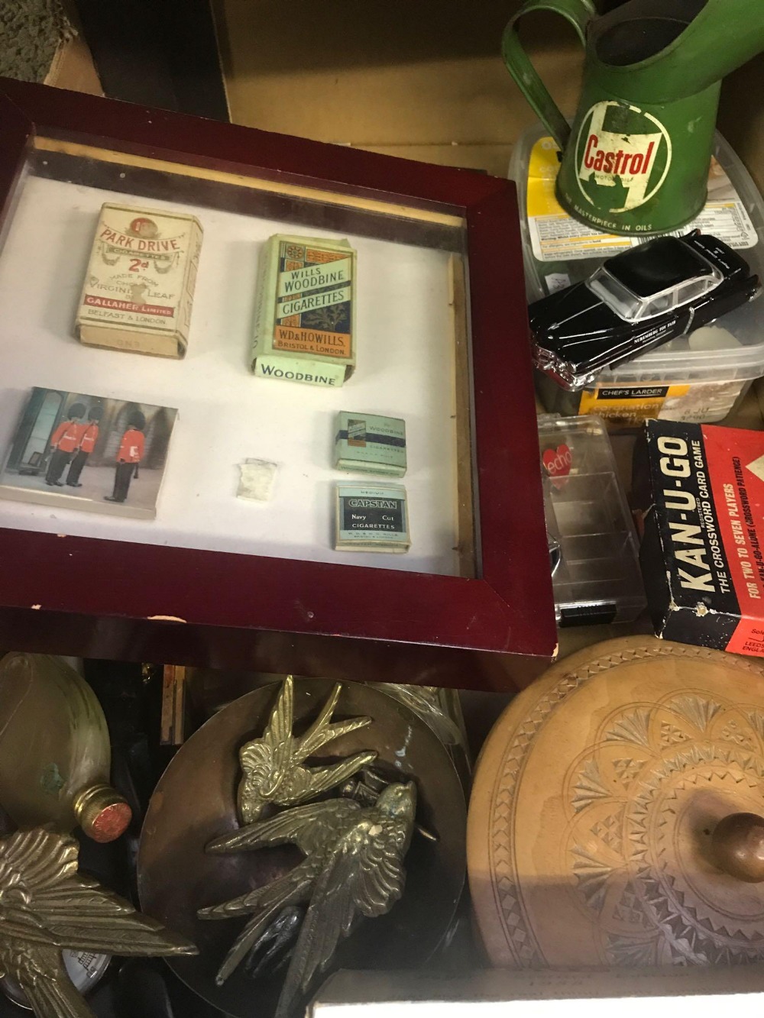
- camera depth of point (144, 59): 65.7 cm
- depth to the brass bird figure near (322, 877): 45.7 cm
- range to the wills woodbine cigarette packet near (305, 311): 52.3 cm
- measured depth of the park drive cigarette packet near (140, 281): 51.2 cm
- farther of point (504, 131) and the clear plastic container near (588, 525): point (504, 131)
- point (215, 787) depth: 47.4 cm
